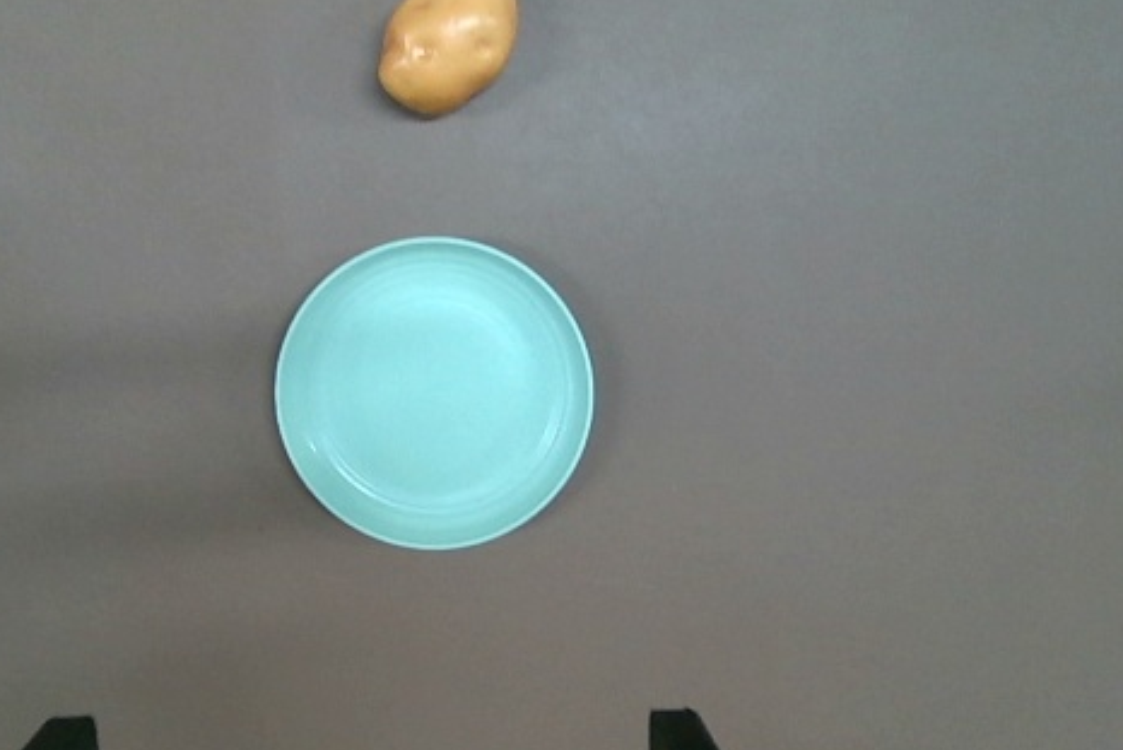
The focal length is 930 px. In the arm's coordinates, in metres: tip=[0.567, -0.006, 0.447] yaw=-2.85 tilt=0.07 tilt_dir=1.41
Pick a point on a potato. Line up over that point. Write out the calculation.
Potato: at (449, 37)
Spot straight below the gripper: (451, 334)
Offset right in the image ~ 0.004 m
Offset up in the image ~ 0.172 m
Image right, in the arm's axes = (cos(yaw), sin(yaw)) = (cos(-2.85), sin(-2.85)) = (-0.958, -0.287)
Image up, in the arm's axes = (-sin(yaw), cos(yaw)) = (0.287, -0.958)
Move = offset right * image right + offset up * image up = 0.004 * (-0.958, -0.287) + 0.172 * (0.287, -0.958) = (0.046, -0.166) m
New position = tip + move = (0.567, -0.006) + (0.046, -0.166) = (0.613, -0.172) m
Distance to move = sqrt(0.046**2 + (-0.166)**2) = 0.172 m
Lined up already (within 0.02 m)? 0.172 >= 0.02, so no
